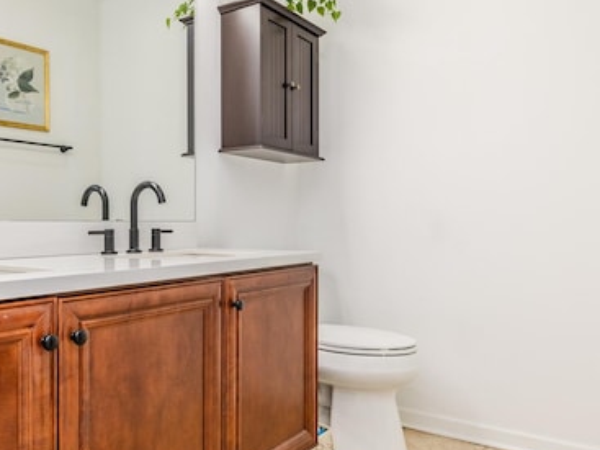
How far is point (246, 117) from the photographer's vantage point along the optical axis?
2188 mm

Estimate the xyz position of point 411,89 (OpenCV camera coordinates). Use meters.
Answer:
(0.50, -0.62, 2.59)

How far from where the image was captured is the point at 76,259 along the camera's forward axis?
4.99ft

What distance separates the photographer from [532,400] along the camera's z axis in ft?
7.77

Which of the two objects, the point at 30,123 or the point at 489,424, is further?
the point at 489,424

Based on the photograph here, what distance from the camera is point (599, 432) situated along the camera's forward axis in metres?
2.26

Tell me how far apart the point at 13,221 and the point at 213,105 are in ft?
3.25

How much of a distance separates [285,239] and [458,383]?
101 cm

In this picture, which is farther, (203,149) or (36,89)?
(203,149)

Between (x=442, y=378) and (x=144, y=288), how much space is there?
1718 mm

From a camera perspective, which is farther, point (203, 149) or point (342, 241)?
point (342, 241)

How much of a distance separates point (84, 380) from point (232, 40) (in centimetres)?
158

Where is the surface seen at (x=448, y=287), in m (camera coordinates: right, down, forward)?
(0.64, 0.27, 2.52)

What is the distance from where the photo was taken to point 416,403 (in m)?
2.60

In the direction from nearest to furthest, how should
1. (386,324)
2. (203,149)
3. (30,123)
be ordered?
1. (30,123)
2. (203,149)
3. (386,324)

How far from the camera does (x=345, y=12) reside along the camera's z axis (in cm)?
275

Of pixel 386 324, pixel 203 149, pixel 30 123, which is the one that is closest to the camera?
pixel 30 123

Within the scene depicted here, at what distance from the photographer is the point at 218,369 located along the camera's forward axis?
1.45 m

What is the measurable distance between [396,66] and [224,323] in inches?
64.8

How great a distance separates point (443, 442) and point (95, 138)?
189cm

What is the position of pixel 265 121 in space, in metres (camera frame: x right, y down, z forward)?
(-0.14, -0.41, 2.20)

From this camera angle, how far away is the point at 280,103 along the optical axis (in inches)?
90.4

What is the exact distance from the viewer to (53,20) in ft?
5.53
